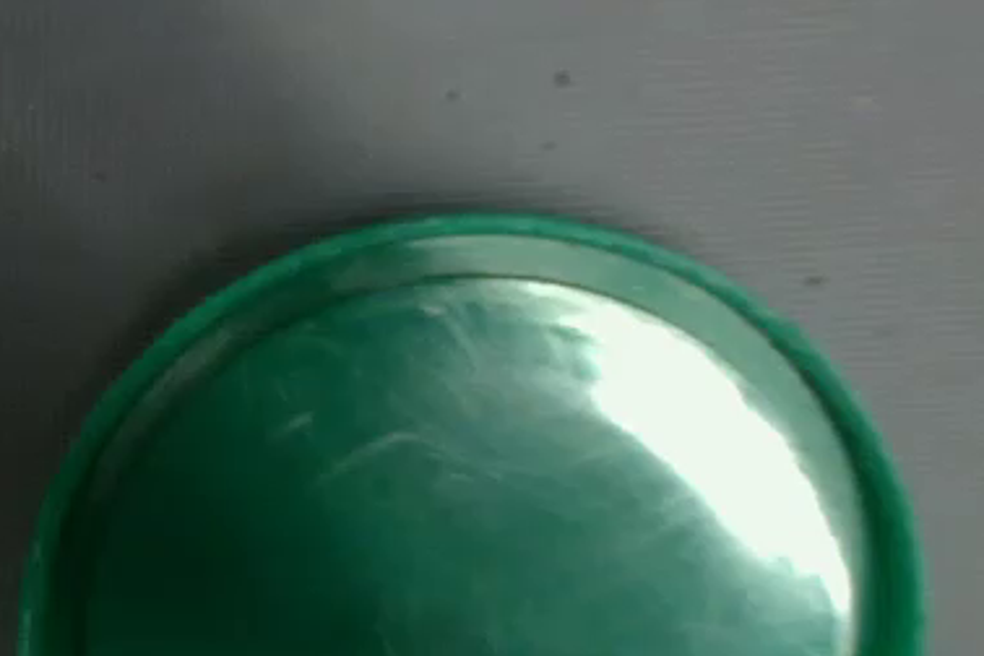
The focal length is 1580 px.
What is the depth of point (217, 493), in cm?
15.1
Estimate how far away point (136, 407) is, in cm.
14.7
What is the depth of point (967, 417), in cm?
15.4
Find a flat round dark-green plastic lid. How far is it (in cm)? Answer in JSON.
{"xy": [467, 597], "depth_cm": 15.5}
